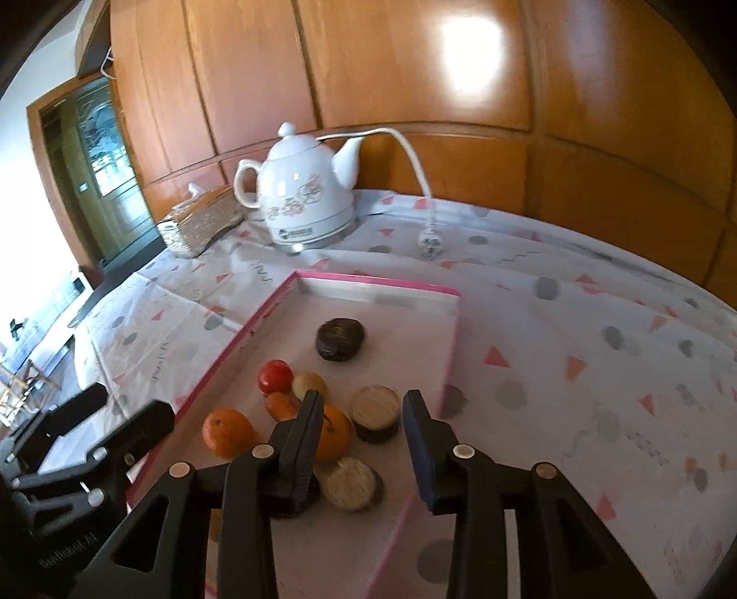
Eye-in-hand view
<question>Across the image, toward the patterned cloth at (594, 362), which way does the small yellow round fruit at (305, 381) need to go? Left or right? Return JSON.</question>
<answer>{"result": "right"}</answer>
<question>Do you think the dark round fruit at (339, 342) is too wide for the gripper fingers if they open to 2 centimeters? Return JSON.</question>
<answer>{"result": true}</answer>
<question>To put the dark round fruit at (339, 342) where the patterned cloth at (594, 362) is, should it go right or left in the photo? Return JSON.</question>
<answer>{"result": "right"}</answer>
